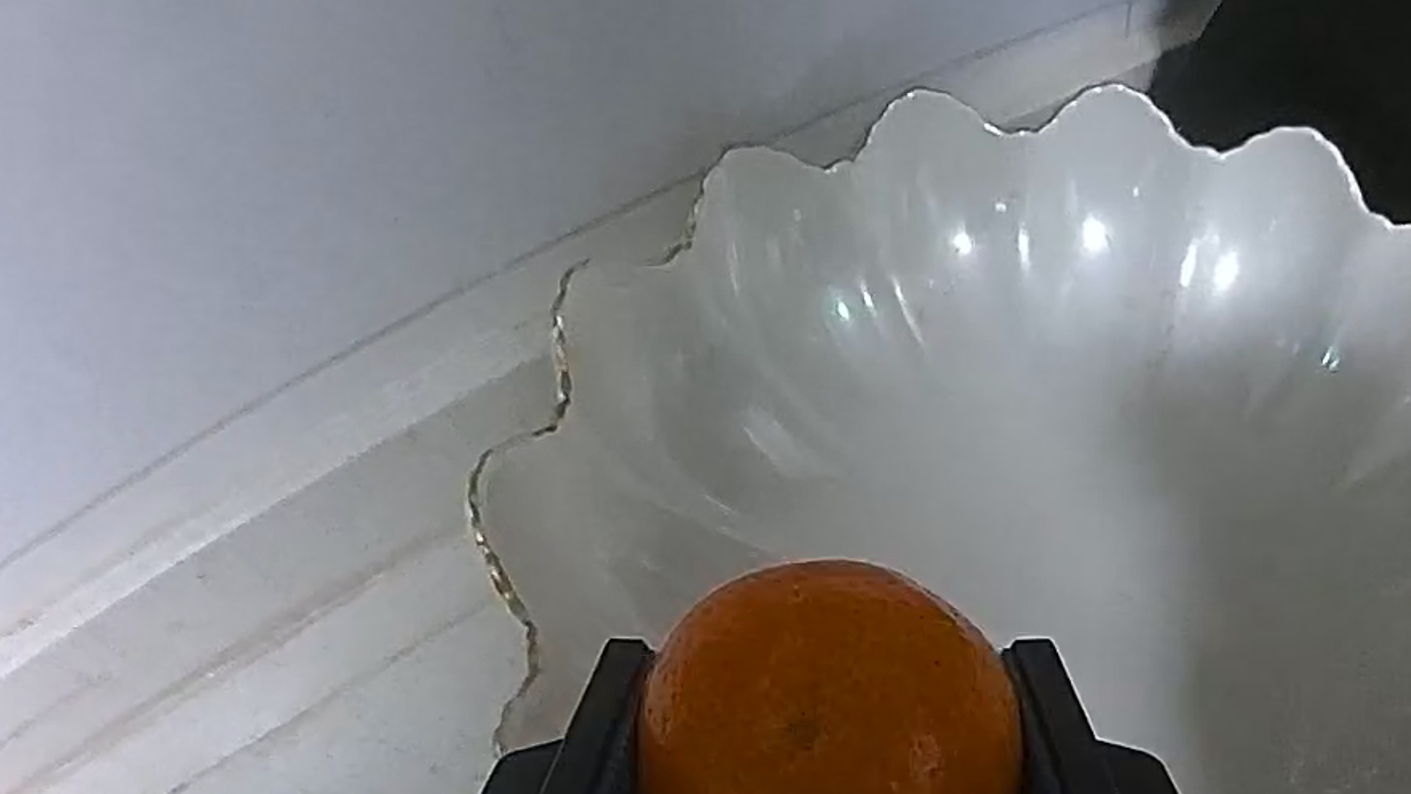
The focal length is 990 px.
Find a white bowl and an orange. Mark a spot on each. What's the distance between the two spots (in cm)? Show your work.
White bowl: pixel (1188, 419), depth ≈ 27.8 cm
Orange: pixel (832, 745), depth ≈ 9.0 cm
Gap across the image ≈ 11.0 cm
Depth gap = 27.8 - 9.0 = 18.8 cm
Distance = √(gap across the image² + depth gap²) = √(11.0² + 18.8²) = 21.8 cm
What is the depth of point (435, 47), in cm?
20.5
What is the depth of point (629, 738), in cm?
9.7
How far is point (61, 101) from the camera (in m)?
0.15
